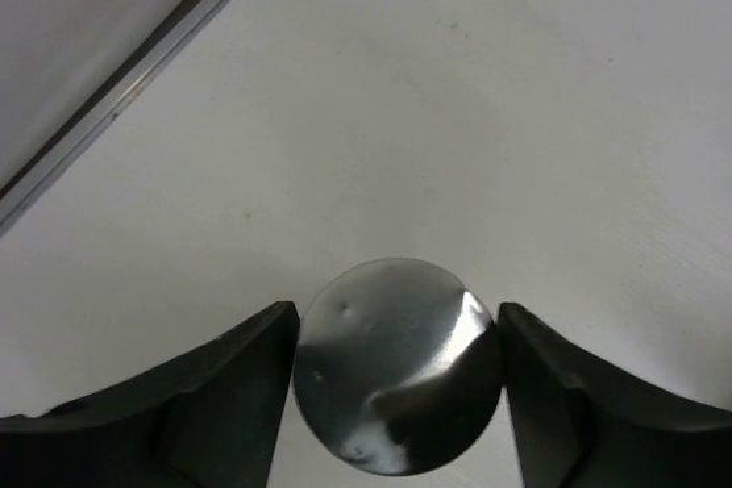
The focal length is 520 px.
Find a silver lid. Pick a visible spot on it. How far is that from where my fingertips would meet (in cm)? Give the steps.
Where the fingertips would meet: pixel (395, 314), depth ≈ 14.9 cm
Silver lid: pixel (396, 361), depth ≈ 13.1 cm
Ahead = object depth - fingertip depth = 13.1 - 14.9 = -1.8 cm
Right of the fingertips ≈ 0.1 cm
Down from the fingertips ≈ 1.0 cm
Distance = sqrt(ahead^2 + right^2 + down^2) = sqrt((-1.8)^2 + 0.1^2 + 1.0^2) = 2.1 cm
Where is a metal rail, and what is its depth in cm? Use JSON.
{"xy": [133, 66], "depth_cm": 33.2}
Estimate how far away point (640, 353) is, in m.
0.290
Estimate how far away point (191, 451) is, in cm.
8.3
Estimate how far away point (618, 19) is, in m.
0.337
